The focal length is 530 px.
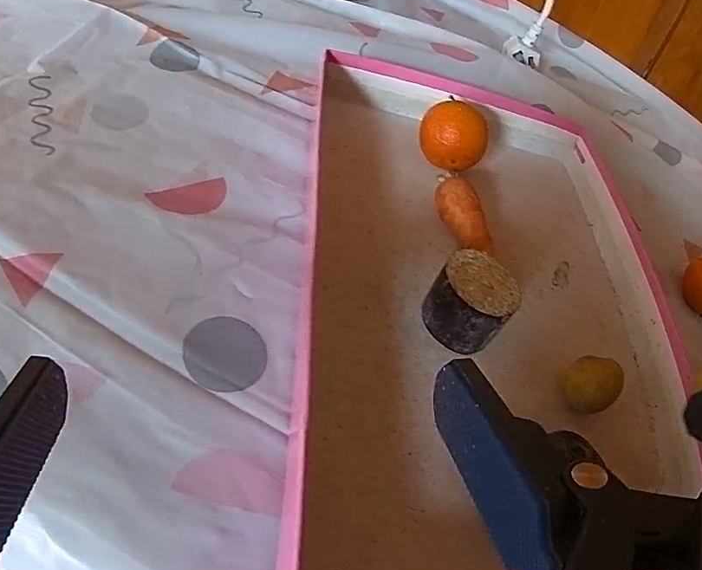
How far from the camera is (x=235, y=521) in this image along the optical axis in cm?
15.7

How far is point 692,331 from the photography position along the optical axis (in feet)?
0.989

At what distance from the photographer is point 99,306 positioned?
18.1cm

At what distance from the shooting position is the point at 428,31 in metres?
0.370

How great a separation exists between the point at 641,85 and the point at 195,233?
0.491m

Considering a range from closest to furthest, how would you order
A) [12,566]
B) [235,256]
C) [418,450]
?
[12,566], [418,450], [235,256]

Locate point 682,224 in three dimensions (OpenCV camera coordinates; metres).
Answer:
(0.279, -0.038, 0.379)

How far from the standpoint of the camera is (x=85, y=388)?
6.37 inches

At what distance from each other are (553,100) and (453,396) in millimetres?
332

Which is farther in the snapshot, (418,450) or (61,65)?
(61,65)

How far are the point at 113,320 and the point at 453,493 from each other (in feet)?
0.458

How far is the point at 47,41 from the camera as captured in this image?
0.870 ft

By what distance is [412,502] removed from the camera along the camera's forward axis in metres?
0.177

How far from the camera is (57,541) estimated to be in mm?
134

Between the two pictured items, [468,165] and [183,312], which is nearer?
[183,312]

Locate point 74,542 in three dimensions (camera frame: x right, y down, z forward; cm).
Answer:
(-8.0, 8.4, 13.6)

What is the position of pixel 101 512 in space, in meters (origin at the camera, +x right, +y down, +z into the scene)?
(-0.073, 0.074, 0.143)

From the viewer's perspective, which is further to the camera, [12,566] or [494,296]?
[494,296]

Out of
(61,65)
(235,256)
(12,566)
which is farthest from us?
(61,65)

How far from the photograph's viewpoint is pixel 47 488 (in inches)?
5.51

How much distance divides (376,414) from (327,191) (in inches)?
4.38

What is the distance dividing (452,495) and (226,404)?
89 millimetres

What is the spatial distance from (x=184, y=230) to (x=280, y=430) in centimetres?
9.4
